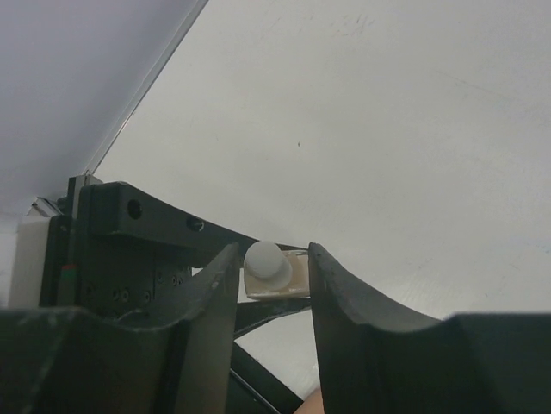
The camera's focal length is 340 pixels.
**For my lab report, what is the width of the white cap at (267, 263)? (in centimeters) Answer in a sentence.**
The real width of the white cap at (267, 263) is roughly 1.7 cm.

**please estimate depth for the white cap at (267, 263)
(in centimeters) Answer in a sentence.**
The range from the camera to the white cap at (267, 263) is 15.9 cm.

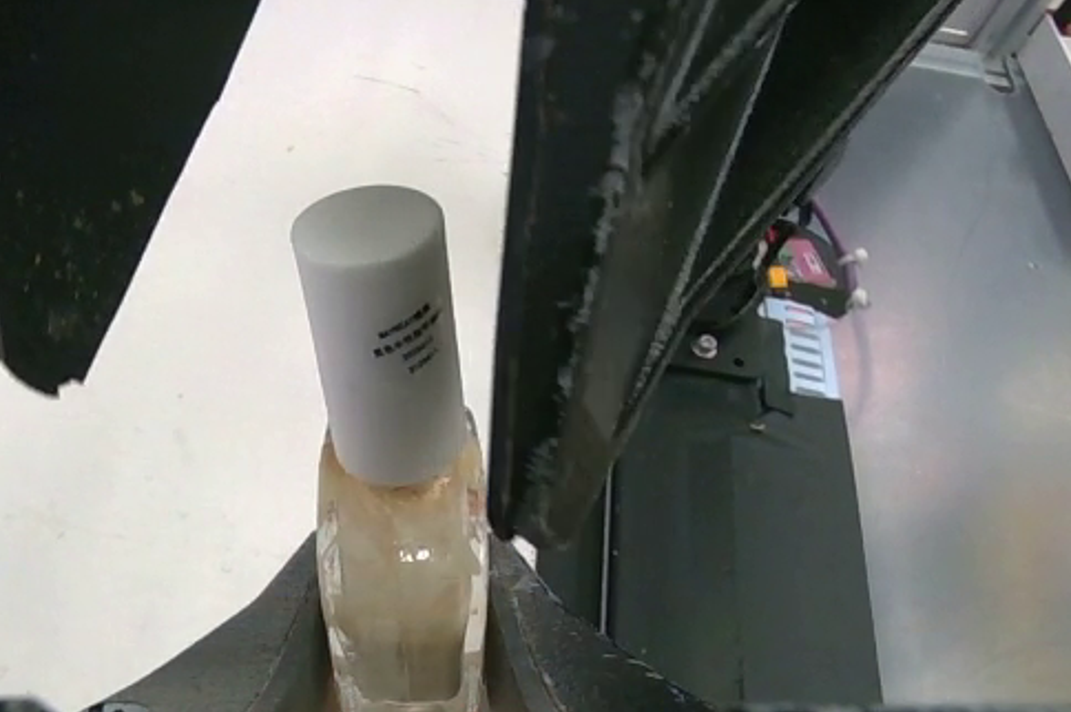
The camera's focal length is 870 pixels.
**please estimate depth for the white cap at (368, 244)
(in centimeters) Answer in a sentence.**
The range from the camera to the white cap at (368, 244) is 8.9 cm.

